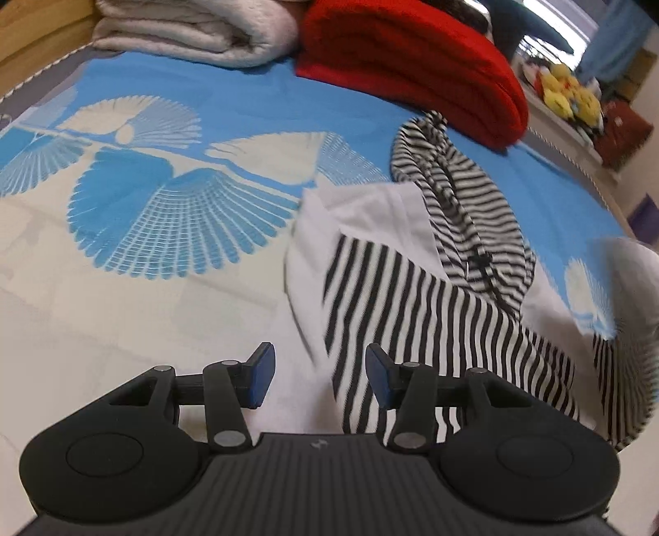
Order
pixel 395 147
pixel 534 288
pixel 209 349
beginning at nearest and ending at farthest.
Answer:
pixel 209 349, pixel 534 288, pixel 395 147

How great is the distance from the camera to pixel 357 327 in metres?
0.264

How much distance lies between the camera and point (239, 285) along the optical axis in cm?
26.2

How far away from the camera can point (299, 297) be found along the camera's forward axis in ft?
0.861

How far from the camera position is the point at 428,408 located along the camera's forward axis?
0.235 feet

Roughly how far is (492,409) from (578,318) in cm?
51.2

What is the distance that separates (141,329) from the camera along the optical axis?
214 millimetres

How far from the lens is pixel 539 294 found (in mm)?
362

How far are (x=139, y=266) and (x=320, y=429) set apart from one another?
0.676 feet

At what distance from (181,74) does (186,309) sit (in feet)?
1.649

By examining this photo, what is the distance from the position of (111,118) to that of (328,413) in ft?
1.611

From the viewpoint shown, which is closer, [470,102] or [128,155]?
[128,155]

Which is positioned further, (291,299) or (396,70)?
(396,70)

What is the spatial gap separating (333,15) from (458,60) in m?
0.263

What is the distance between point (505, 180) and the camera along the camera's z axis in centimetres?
56.3

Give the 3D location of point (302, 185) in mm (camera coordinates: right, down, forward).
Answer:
(-24, -105, 351)

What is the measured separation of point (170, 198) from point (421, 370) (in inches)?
11.53

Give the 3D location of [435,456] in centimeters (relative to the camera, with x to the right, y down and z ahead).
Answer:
(2.4, 3.9, 5.4)

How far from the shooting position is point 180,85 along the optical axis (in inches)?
17.04

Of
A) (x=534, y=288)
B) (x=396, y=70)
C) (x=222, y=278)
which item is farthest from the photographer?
(x=396, y=70)

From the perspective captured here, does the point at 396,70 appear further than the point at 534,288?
Yes

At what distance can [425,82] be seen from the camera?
21.27 inches

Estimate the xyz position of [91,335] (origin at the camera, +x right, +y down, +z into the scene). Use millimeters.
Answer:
(-189, 49, 195)
